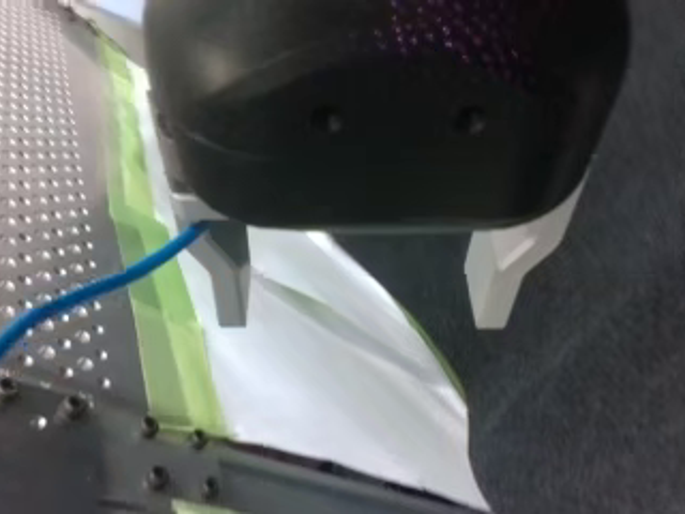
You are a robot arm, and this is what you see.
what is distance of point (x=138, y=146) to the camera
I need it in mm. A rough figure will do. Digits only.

601

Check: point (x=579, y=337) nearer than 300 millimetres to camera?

no

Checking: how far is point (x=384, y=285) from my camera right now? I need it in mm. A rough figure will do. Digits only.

848

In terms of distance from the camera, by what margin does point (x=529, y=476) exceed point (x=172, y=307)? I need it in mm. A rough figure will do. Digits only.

129

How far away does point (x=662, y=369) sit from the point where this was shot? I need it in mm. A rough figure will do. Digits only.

508

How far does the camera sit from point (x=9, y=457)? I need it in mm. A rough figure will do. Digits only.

243

